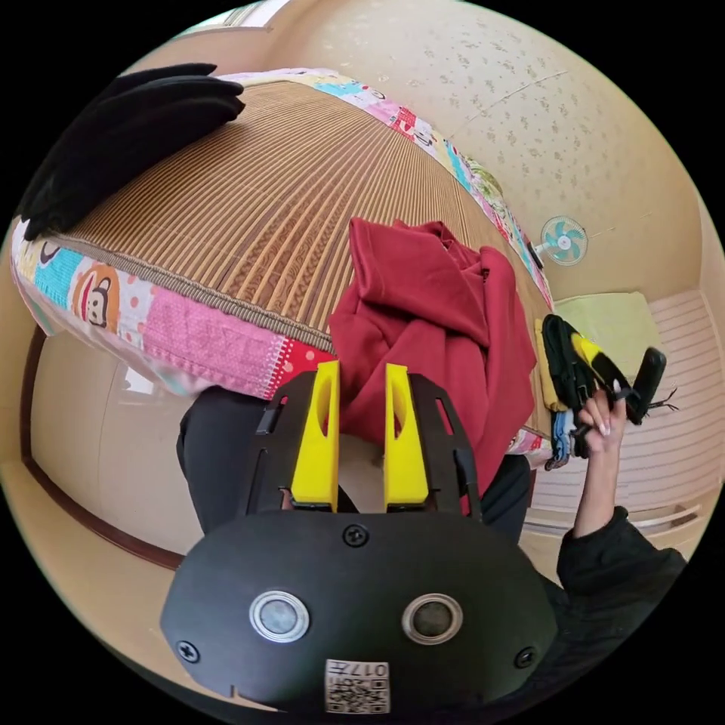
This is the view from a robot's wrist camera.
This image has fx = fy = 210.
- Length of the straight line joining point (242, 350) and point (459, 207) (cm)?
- ~76.0 cm.
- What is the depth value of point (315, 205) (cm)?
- ~23.4 cm.
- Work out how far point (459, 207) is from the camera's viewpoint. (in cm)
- ~53.9 cm.
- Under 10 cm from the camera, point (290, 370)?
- No.
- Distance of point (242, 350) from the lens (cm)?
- ~17.2 cm.
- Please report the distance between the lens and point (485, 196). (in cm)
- ~91.6 cm.
